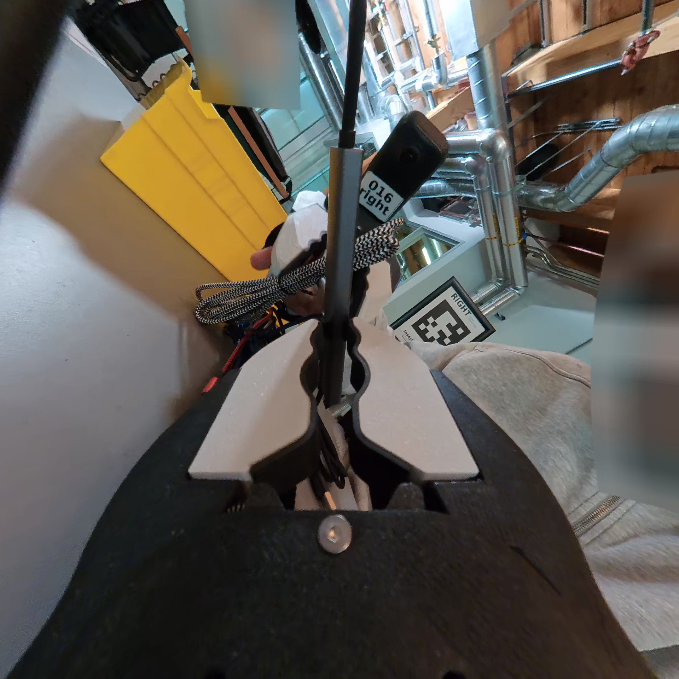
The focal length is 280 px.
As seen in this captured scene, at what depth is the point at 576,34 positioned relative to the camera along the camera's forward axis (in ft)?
7.096

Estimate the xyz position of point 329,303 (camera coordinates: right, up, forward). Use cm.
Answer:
(-0.4, 1.5, 12.2)

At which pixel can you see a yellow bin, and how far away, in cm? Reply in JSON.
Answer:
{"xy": [191, 176], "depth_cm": 25.8}

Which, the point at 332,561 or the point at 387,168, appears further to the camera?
the point at 387,168

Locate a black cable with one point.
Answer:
(352, 73)

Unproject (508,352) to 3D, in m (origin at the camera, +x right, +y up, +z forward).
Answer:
(0.236, -0.019, 0.398)

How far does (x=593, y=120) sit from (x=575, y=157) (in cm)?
28.7

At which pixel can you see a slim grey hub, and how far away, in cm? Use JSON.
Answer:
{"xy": [341, 227], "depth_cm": 10.4}

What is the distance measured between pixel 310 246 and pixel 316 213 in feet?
0.147

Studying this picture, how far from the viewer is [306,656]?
0.038 metres

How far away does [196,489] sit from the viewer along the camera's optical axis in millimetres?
61

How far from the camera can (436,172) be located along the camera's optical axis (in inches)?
127.44

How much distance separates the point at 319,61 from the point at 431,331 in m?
5.956

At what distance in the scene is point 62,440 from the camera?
0.093 metres

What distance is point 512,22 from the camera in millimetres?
2400

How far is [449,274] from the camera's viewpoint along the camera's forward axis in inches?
132.30

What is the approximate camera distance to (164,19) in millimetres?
2282

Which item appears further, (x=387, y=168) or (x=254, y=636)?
(x=387, y=168)

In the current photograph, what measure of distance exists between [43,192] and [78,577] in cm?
19.6
